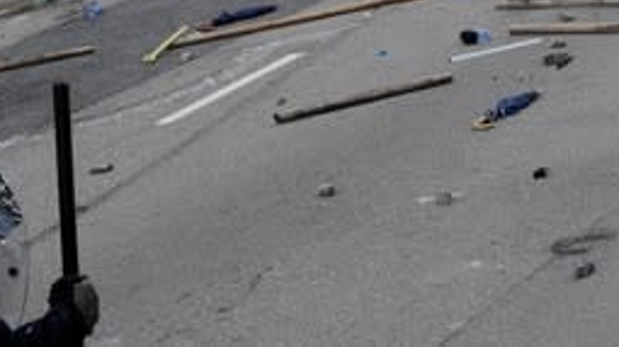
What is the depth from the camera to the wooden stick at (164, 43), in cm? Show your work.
Edge pixels: (144, 62), (190, 26)
Actual span across the view ≈ 37.2 cm
Span in pixels = √((190 − 144)² + (62 − 26)²) = 58 px
Focal length ≈ 2190 px
Depth = focal length × actual span ÷ span in pixels = 2190 × 37.2 ÷ 58 = 1404.6 cm
